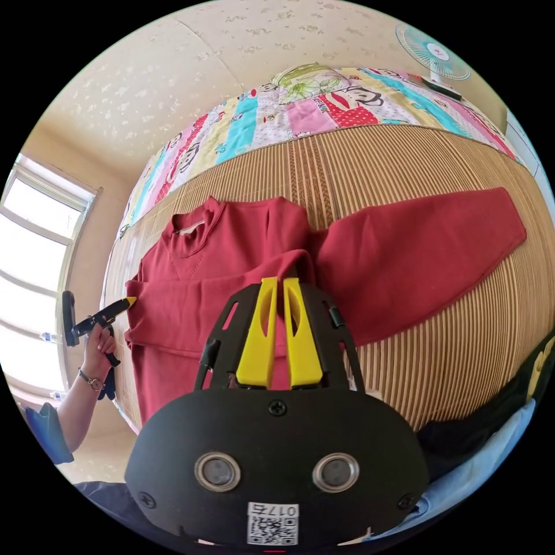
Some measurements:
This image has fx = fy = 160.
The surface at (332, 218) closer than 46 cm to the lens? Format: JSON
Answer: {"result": true}
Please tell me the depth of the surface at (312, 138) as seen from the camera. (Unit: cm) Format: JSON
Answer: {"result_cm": 29.2}
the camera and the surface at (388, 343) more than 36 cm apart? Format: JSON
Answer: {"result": false}
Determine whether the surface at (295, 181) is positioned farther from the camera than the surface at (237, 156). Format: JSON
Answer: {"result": false}
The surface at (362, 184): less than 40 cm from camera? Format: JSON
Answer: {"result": true}
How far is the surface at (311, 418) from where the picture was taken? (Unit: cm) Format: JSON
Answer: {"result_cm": 4.2}
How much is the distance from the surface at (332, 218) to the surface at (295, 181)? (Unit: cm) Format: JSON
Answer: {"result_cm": 11.6}
